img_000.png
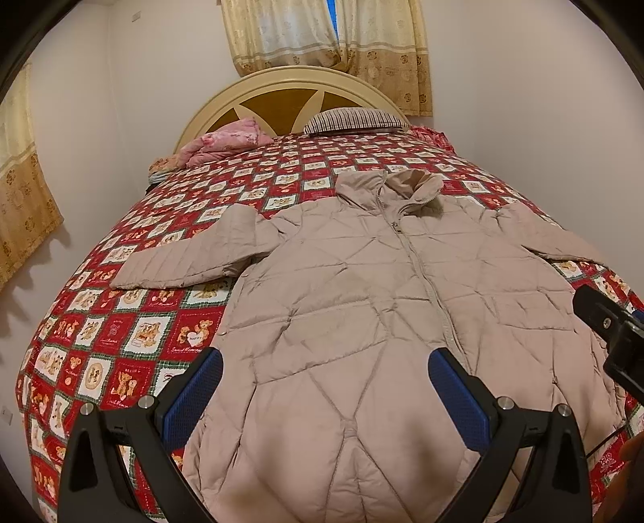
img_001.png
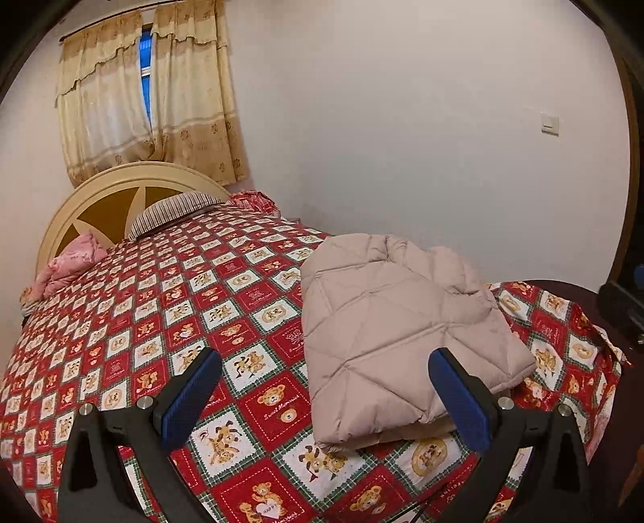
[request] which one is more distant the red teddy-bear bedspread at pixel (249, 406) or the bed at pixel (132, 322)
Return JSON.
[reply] {"estimate": "bed"}
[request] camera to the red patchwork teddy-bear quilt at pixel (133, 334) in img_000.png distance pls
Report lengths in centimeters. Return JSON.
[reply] {"estimate_cm": 29.8}
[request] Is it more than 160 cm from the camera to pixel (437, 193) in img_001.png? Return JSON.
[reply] {"estimate": false}
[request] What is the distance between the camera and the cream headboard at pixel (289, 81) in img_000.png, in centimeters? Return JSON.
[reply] {"estimate_cm": 125.7}
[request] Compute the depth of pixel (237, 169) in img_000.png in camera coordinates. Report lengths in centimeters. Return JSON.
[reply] {"estimate_cm": 87.6}
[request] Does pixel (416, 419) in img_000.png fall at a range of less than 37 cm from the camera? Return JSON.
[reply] {"estimate": true}
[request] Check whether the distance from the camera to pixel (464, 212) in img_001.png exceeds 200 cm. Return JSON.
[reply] {"estimate": false}
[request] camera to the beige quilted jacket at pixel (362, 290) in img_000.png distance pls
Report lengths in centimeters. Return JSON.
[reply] {"estimate_cm": 27.3}
